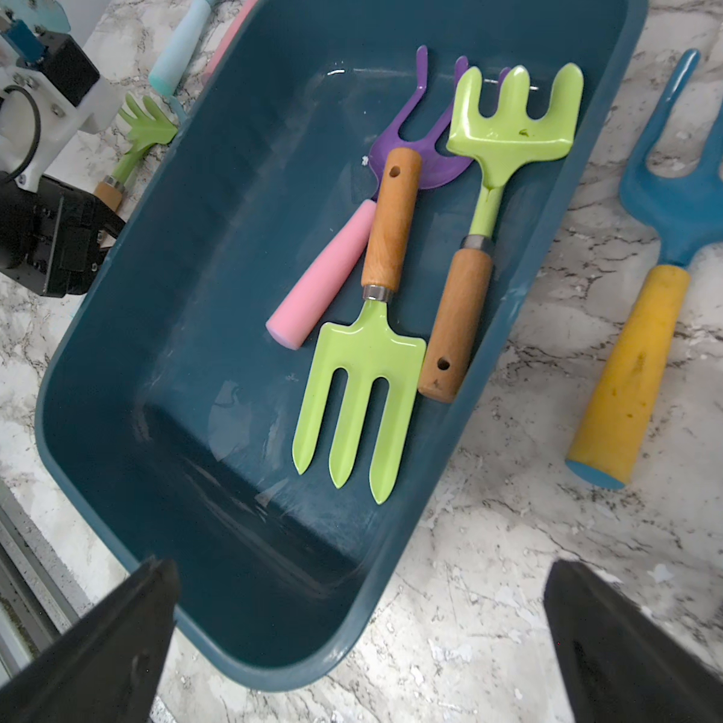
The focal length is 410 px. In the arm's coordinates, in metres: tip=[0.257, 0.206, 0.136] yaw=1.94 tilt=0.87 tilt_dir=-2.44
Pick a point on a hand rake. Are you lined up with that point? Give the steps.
Hand rake: at (461, 307)
Where the gripper would land if lowered vertically: (441, 551)
Offset right in the picture ≈ 0.023 m
Offset up in the picture ≈ 0.109 m
Picture right, in the arm's axes = (cos(yaw), sin(yaw)) = (cos(1.94), sin(1.94)) = (-0.361, 0.933)
Picture up, in the arm's axes = (-sin(yaw), cos(yaw)) = (-0.933, -0.361)
Move = offset right * picture right + offset up * picture up = 0.023 * (-0.361, 0.933) + 0.109 * (-0.933, -0.361) = (-0.110, -0.018) m
Goal = tip + move = (0.257, 0.206) + (-0.110, -0.018) = (0.147, 0.188) m
Length of the move = sqrt((-0.110)^2 + (-0.018)^2) = 0.111 m
Lined up (within 0.02 m)? 0.111 >= 0.02, so no
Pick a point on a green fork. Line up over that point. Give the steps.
Green fork: at (364, 369)
Where the gripper would land if lowered vertically: (441, 551)
Offset right in the picture ≈ -0.033 m
Offset up in the picture ≈ 0.088 m
Picture right, in the arm's axes = (cos(yaw), sin(yaw)) = (cos(1.94), sin(1.94)) = (-0.361, 0.933)
Picture up, in the arm's axes = (-sin(yaw), cos(yaw)) = (-0.933, -0.361)
Move = offset right * picture right + offset up * picture up = -0.033 * (-0.361, 0.933) + 0.088 * (-0.933, -0.361) = (-0.070, -0.063) m
Goal = tip + move = (0.257, 0.206) + (-0.070, -0.063) = (0.187, 0.143) m
Length of the move = sqrt((-0.070)^2 + (-0.063)^2) = 0.094 m
Already lined up (within 0.02 m)? 0.094 >= 0.02, so no
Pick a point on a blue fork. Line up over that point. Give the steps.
Blue fork: at (688, 206)
Where the gripper would land if lowered vertically: (441, 551)
Offset right in the picture ≈ 0.134 m
Offset up in the picture ≈ 0.151 m
Picture right, in the arm's axes = (cos(yaw), sin(yaw)) = (cos(1.94), sin(1.94)) = (-0.361, 0.933)
Picture up, in the arm's axes = (-sin(yaw), cos(yaw)) = (-0.933, -0.361)
Move = offset right * picture right + offset up * picture up = 0.134 * (-0.361, 0.933) + 0.151 * (-0.933, -0.361) = (-0.189, 0.071) m
Goal = tip + move = (0.257, 0.206) + (-0.189, 0.071) = (0.068, 0.277) m
Length of the move = sqrt((-0.189)^2 + 0.071^2) = 0.202 m
Already lined up (within 0.02 m)? 0.202 >= 0.02, so no
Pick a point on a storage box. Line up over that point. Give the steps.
Storage box: at (207, 312)
Where the gripper would land if lowered vertically: (441, 551)
Offset right in the picture ≈ -0.164 m
Offset up in the picture ≈ 0.149 m
Picture right, in the arm's axes = (cos(yaw), sin(yaw)) = (cos(1.94), sin(1.94)) = (-0.361, 0.933)
Picture up, in the arm's axes = (-sin(yaw), cos(yaw)) = (-0.933, -0.361)
Move = offset right * picture right + offset up * picture up = -0.164 * (-0.361, 0.933) + 0.149 * (-0.933, -0.361) = (-0.080, -0.207) m
Goal = tip + move = (0.257, 0.206) + (-0.080, -0.207) = (0.177, -0.001) m
Length of the move = sqrt((-0.080)^2 + (-0.207)^2) = 0.222 m
Already lined up (within 0.02 m)? 0.222 >= 0.02, so no
